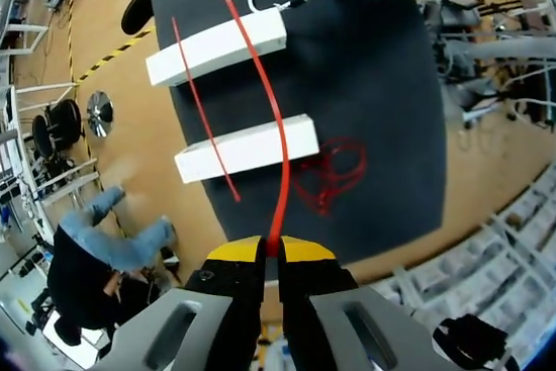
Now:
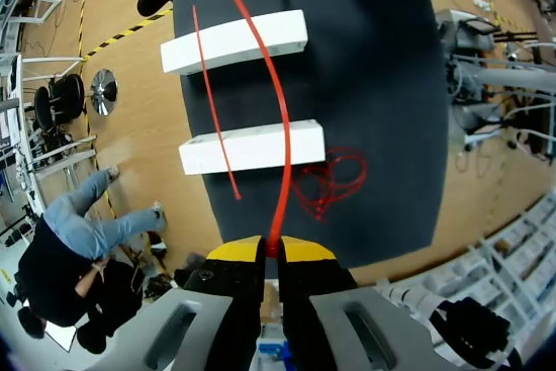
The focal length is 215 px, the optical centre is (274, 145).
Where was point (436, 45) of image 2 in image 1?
[421, 28]
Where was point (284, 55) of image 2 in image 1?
[267, 53]
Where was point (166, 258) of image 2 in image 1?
[180, 271]
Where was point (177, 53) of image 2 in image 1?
[162, 65]
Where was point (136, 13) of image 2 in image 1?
[122, 32]
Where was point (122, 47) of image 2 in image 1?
[113, 67]
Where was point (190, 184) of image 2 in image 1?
[194, 194]
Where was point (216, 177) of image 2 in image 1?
[216, 182]
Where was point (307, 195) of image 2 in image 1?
[309, 190]
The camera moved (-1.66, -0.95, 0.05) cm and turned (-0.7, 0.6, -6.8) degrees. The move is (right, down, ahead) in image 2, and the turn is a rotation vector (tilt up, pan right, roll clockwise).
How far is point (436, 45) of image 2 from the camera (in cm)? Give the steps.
Match in image 1: (421, 28)
Lens distortion: too large to triangulate
Depth ≈ 40.5 cm
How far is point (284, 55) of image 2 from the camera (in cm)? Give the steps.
Match in image 1: (267, 53)
Lens distortion: too large to triangulate
Depth ≈ 44.8 cm
